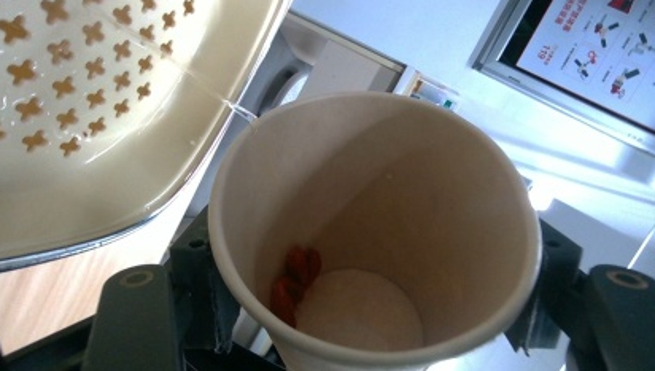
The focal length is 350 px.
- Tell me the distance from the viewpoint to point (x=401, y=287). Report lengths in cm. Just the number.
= 15.0
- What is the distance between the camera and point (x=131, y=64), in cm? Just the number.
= 12.3
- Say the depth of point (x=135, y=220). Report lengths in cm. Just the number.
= 12.8
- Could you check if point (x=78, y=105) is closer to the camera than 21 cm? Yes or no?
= yes
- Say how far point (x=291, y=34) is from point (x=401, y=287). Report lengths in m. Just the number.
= 1.766
